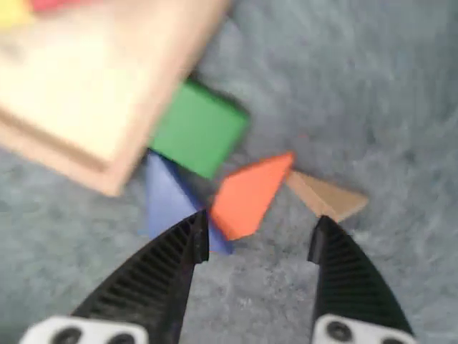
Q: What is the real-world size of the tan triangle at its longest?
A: Around 36 millimetres, longest side.
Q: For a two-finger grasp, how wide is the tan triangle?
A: Around 19 millimetres across.
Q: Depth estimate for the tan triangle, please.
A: Approximately 160 millimetres.
